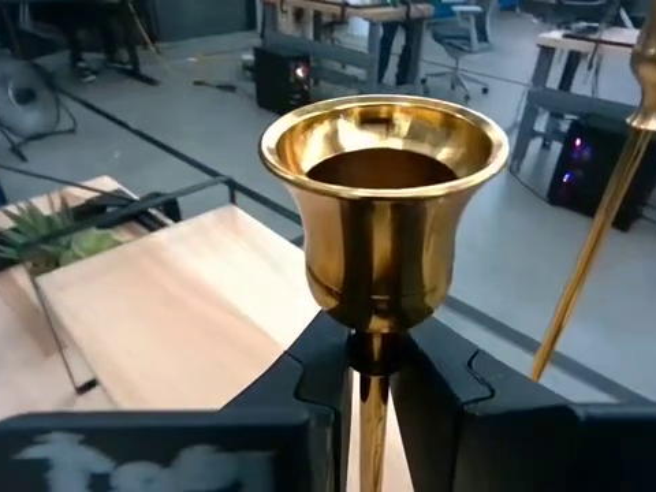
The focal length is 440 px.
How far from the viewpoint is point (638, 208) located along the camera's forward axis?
7.434 ft

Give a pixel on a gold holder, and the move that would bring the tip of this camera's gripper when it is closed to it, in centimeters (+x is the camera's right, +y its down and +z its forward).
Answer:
(383, 205), offset (-0.4, -2.4, -4.3)

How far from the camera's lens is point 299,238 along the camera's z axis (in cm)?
220.2

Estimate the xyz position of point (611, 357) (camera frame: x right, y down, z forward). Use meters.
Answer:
(1.052, 0.413, 1.627)

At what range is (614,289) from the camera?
6.388 ft

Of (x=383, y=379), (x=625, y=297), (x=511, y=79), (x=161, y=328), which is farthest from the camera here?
(x=511, y=79)

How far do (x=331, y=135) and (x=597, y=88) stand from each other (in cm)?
340.6

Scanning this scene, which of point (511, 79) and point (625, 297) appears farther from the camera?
point (511, 79)

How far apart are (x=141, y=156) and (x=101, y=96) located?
1476mm

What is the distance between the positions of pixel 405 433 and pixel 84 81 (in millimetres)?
5037

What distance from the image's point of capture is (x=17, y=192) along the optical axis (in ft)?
8.204

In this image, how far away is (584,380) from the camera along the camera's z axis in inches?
60.40

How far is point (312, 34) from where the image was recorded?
3494mm

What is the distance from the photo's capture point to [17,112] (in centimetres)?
282.0

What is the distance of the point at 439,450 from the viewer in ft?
0.231

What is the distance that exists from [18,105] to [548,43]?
10.583ft

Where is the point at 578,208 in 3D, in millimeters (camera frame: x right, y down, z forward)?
(1416, -213, 2479)

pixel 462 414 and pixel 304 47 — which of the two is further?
pixel 304 47
